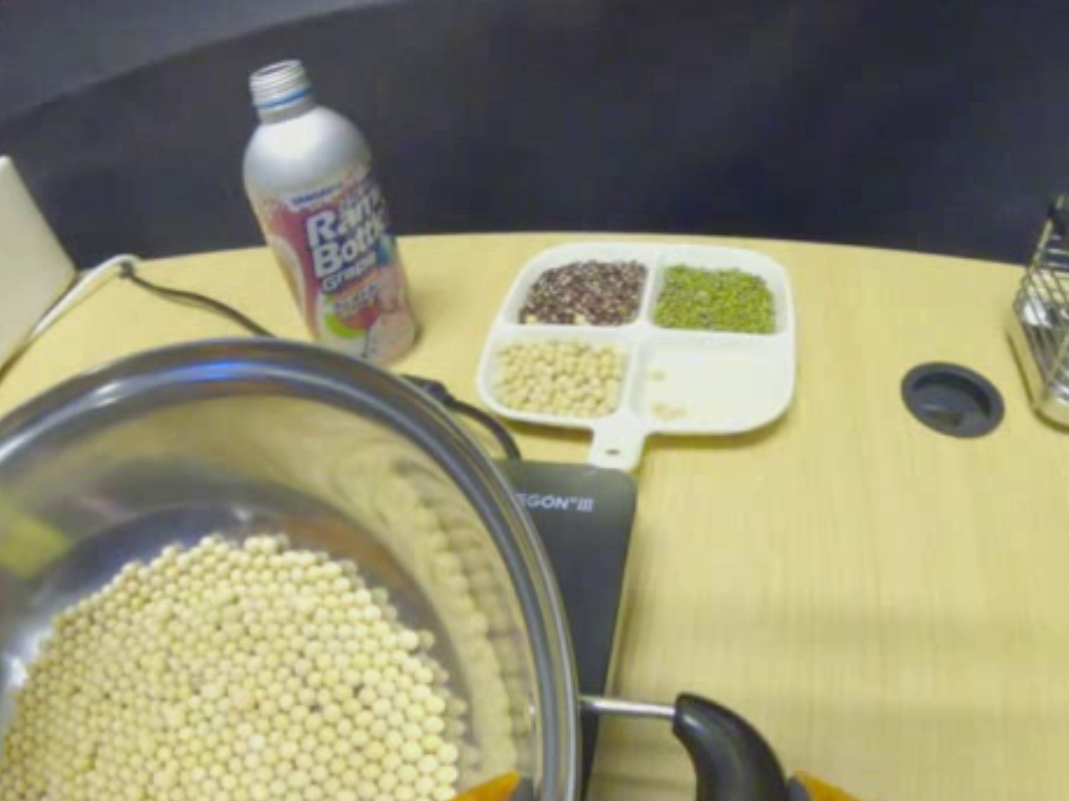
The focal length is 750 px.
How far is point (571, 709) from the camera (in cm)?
13.8
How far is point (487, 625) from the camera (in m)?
0.181
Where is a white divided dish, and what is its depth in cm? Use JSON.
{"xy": [704, 385], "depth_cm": 35.5}
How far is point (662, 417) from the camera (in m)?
0.343
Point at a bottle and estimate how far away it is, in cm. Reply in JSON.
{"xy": [322, 210], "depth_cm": 31.1}
